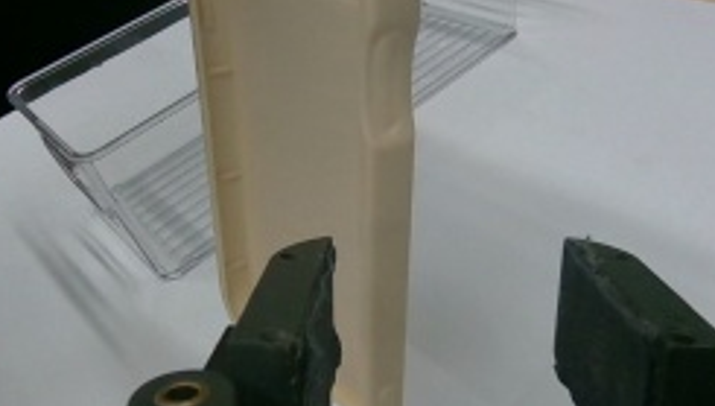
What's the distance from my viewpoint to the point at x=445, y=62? 15 in
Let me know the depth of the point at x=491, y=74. 14 in
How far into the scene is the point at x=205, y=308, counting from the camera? 11 in
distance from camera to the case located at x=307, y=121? 6 in
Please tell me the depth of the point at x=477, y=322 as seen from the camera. 9 in
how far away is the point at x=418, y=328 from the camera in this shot 9 in
